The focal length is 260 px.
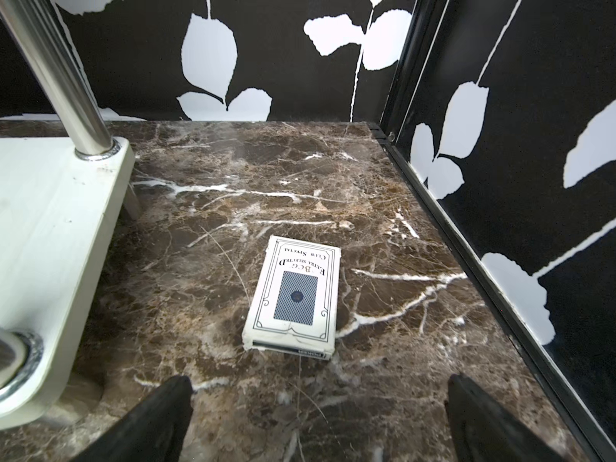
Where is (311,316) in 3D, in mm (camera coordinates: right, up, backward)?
(3, -60, -192)

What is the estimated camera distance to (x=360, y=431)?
16.6 centimetres

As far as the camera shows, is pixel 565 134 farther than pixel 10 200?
Yes

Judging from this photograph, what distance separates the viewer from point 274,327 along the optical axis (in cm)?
18.4

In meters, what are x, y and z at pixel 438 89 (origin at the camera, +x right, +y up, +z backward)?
(0.198, 0.199, -0.392)

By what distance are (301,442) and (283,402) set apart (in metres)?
0.024

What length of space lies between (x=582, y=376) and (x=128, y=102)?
0.632 meters

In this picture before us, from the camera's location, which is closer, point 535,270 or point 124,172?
point 124,172

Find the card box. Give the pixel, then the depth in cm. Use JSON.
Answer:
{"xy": [294, 295], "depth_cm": 20.1}

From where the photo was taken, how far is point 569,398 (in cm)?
22.9

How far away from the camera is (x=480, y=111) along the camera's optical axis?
1.067 feet

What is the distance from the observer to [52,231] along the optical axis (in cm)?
16.2

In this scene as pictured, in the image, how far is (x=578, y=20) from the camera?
0.741 ft

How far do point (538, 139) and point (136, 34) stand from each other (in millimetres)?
497

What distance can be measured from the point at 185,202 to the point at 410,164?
0.379m

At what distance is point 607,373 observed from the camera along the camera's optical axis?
0.216 metres

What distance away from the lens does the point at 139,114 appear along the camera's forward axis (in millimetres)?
412
